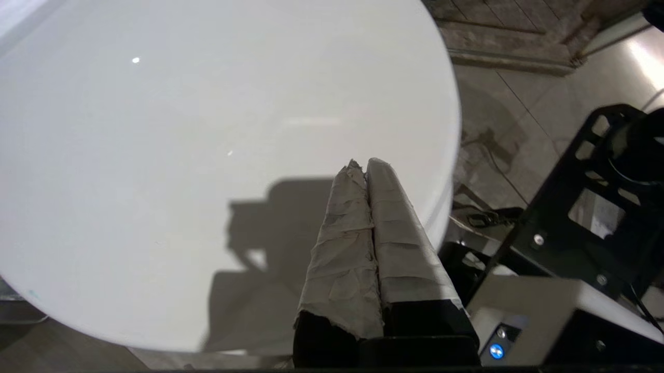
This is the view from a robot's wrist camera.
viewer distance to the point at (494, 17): 0.914 m.
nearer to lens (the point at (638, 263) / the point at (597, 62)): The point at (638, 263).
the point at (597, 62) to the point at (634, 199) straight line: 0.806 m.
